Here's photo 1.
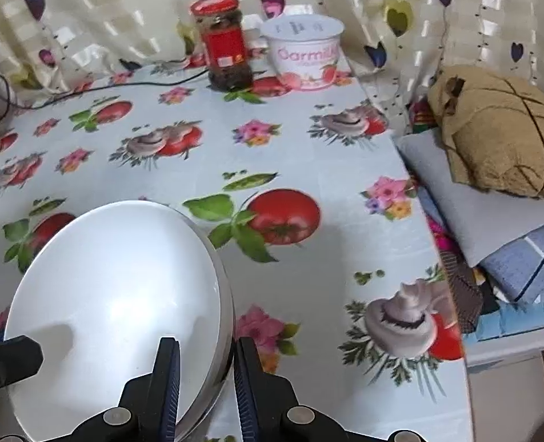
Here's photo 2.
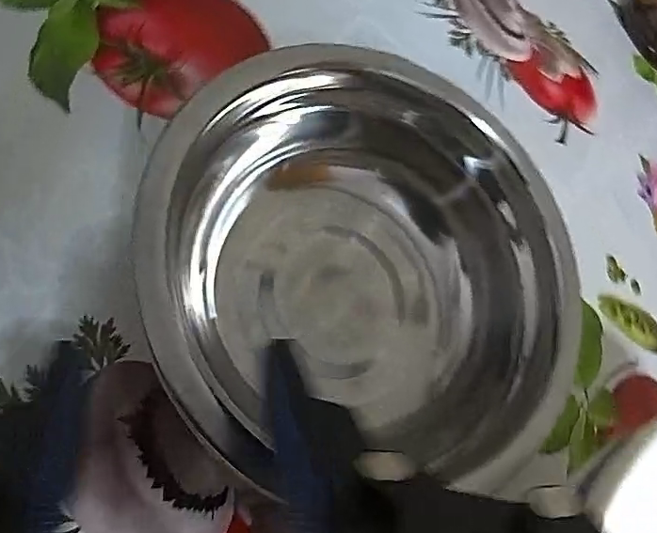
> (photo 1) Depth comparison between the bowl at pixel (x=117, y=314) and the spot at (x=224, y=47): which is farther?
spot at (x=224, y=47)
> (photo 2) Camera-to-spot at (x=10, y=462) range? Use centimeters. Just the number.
7.4
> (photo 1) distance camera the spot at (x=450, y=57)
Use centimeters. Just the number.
54.5
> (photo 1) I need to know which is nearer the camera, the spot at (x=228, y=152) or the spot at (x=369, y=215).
spot at (x=369, y=215)
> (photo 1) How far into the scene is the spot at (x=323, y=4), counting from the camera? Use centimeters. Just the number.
51.2
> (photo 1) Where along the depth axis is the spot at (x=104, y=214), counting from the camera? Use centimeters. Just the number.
14.8
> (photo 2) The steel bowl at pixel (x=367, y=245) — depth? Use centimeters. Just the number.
18.6
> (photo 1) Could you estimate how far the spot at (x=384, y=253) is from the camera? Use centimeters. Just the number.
28.1
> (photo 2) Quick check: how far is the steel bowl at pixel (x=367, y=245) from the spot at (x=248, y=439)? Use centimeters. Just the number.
8.6
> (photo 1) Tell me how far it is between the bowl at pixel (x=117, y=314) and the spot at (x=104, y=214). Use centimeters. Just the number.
5.1
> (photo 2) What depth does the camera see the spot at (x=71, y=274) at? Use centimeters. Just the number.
14.7
